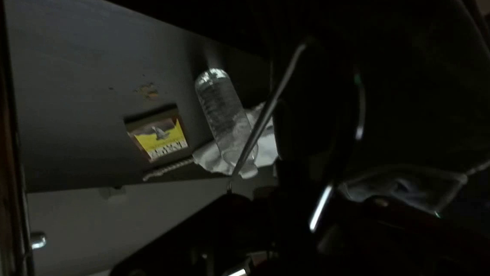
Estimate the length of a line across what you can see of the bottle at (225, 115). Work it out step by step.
Physical span ≈ 6.1 cm
Edge pixels: (208, 123), (243, 108)
Span in the image = √((243 − 208)² + (123 − 108)²) = 38 px
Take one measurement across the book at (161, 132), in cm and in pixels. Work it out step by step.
Physical span ≈ 10.1 cm
Edge pixels: (134, 142), (183, 126)
Span in the image = √((183 − 134)² + (142 − 126)²) = 52 px
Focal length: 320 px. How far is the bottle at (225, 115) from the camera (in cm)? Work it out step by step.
Depth = focal length × physical span ÷ span in the image = 320 × 6.1 ÷ 38 = 51.4 cm
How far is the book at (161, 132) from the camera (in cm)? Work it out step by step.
Depth = focal length × physical span ÷ span in the image = 320 × 10.1 ÷ 52 = 62.2 cm
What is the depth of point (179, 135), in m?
0.666
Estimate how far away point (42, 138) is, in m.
0.539
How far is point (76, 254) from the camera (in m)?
1.017
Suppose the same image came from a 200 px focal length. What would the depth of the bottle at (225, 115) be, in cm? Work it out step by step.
Depth = focal length × physical span ÷ span in the image = 200 × 6.1 ÷ 38 = 32.1 cm
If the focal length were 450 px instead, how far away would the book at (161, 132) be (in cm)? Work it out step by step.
Depth = focal length × physical span ÷ span in the image = 450 × 10.1 ÷ 52 = 87.4 cm
